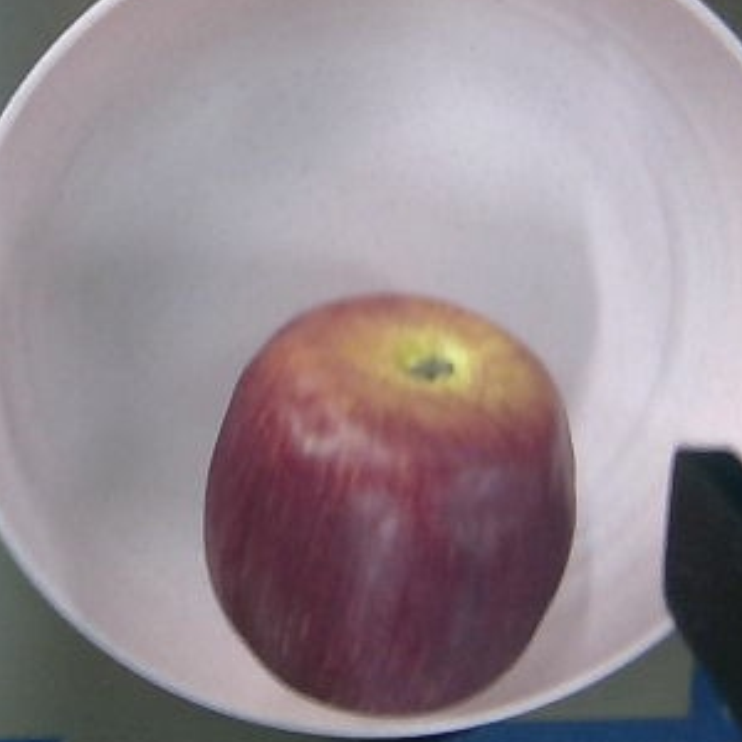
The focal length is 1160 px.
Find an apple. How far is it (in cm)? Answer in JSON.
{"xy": [392, 476], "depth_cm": 20.9}
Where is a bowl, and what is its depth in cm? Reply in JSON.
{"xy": [446, 95], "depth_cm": 26.3}
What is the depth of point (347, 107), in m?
0.264
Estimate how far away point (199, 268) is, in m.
0.275
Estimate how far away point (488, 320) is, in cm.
25.2
